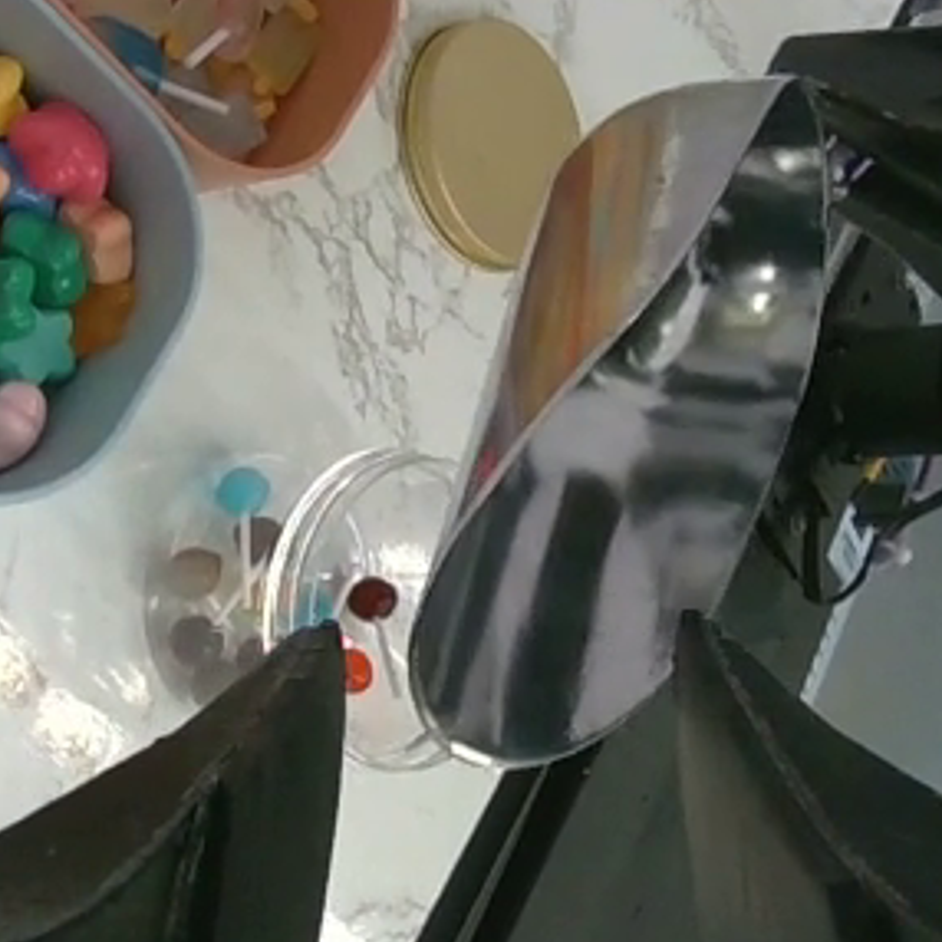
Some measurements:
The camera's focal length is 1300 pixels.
[request] Between the gold lid and the shiny metal scoop, what's closest to the camera?
[reply] The shiny metal scoop
[request] Give me the longest visible dimension of the shiny metal scoop.
[reply] 9.2cm
[request] what's the real distance the shiny metal scoop near (663, 331) to the gold lid near (485, 100)
[reply] 29.3cm
